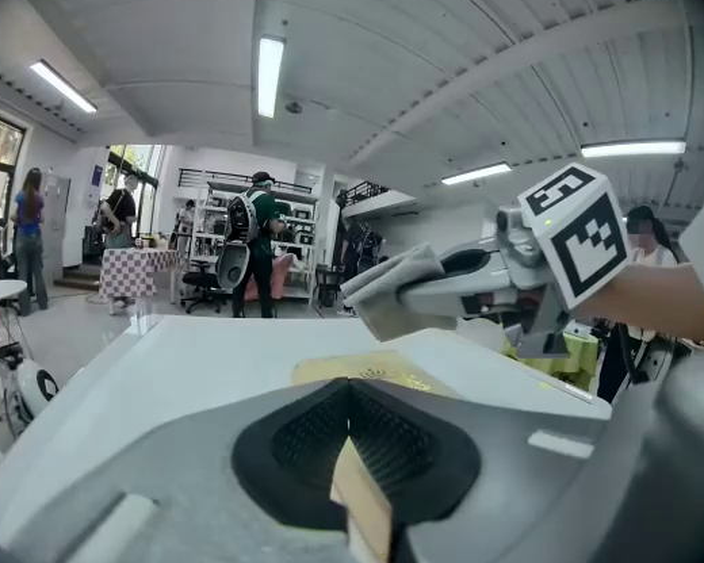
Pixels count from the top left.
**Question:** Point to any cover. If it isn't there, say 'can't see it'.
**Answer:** (368, 372)

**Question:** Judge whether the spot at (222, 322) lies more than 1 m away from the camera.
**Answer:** no

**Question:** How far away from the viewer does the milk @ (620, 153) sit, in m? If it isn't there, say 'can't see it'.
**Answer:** can't see it

